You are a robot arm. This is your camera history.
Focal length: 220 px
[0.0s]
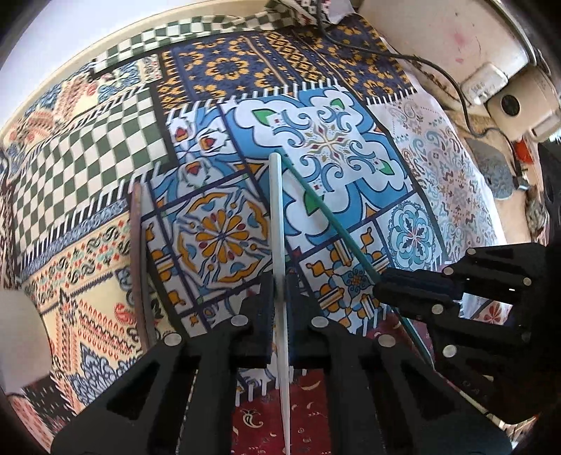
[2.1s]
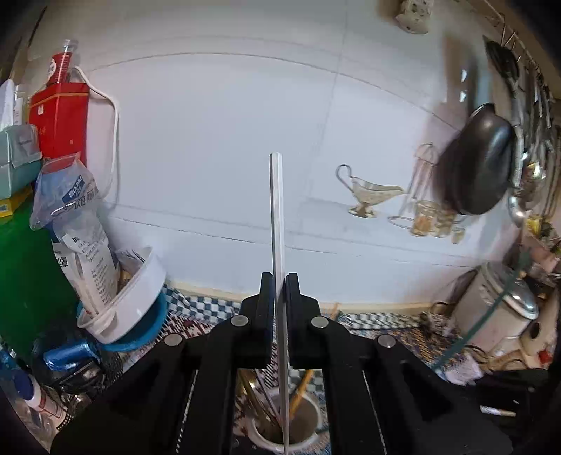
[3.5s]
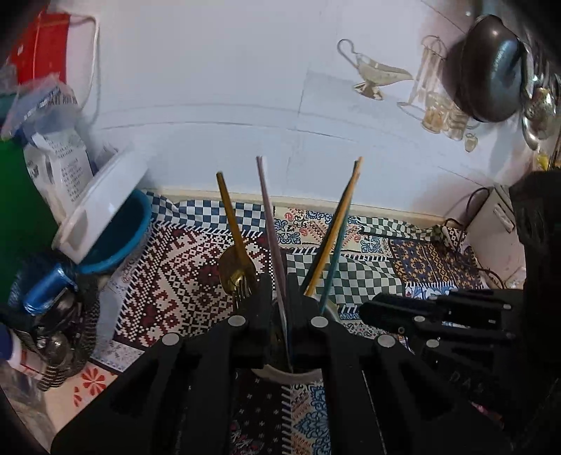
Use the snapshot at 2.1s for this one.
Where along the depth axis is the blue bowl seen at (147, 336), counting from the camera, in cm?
26 centimetres
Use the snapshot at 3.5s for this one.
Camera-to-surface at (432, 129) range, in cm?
29 centimetres
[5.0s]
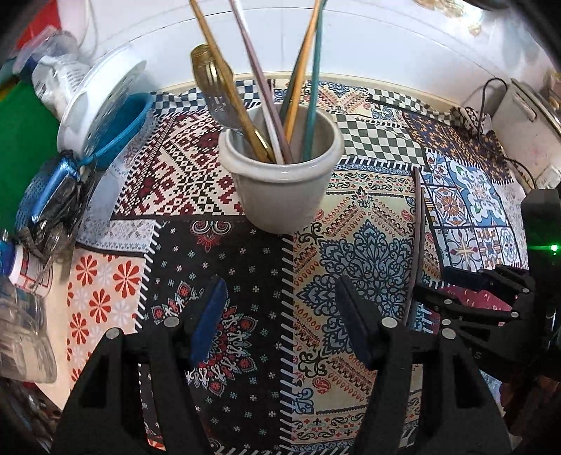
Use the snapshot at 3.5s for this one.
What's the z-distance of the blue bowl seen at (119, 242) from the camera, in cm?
28 centimetres
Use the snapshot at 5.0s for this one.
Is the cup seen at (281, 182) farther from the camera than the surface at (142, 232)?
no
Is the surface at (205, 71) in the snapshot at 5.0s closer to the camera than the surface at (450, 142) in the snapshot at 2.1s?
yes
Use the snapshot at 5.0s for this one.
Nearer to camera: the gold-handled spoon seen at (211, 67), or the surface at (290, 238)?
the gold-handled spoon seen at (211, 67)
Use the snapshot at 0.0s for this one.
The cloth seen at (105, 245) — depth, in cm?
10 centimetres
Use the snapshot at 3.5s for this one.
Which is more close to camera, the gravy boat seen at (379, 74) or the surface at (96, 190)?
the surface at (96, 190)
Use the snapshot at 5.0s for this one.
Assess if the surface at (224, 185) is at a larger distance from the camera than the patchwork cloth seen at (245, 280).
yes
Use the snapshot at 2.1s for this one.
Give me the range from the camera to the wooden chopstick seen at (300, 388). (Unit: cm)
20 centimetres
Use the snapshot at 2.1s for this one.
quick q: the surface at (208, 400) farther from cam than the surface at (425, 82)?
no
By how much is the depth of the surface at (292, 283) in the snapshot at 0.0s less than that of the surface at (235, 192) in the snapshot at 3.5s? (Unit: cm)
27 centimetres
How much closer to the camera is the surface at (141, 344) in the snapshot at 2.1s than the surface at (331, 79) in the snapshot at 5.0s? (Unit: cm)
7 centimetres
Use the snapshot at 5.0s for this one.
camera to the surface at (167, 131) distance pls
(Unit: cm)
30 centimetres
